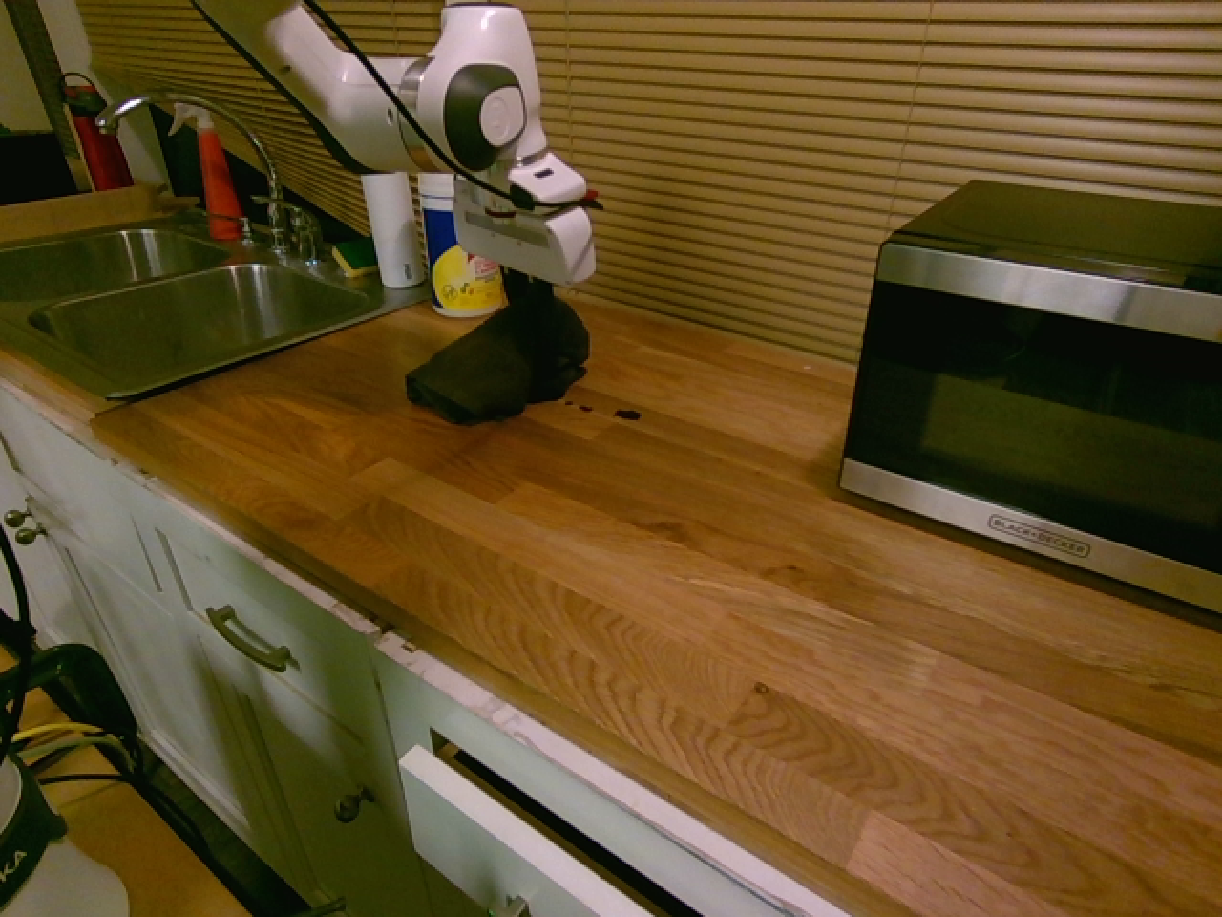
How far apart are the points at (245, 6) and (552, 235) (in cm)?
31.3
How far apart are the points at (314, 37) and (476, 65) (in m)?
0.128
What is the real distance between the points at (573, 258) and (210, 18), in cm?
33.9
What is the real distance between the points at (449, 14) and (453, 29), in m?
0.025
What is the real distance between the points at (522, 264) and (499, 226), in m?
0.048
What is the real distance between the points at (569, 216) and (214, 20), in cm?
31.9
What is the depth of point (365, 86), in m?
0.636
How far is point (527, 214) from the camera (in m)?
0.736
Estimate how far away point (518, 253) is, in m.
0.795
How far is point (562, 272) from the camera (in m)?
0.754
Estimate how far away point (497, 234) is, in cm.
80.8
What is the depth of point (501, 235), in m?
0.804
